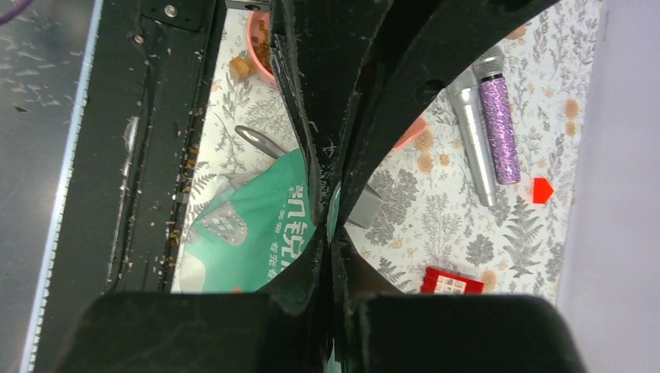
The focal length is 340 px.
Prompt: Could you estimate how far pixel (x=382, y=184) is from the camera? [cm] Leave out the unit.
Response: 53.7

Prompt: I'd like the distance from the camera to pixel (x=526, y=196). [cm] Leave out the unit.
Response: 63.6

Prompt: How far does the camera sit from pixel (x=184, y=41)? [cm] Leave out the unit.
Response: 43.7

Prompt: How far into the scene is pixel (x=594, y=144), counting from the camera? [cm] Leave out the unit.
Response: 66.8

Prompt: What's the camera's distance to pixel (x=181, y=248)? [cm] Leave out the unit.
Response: 44.0

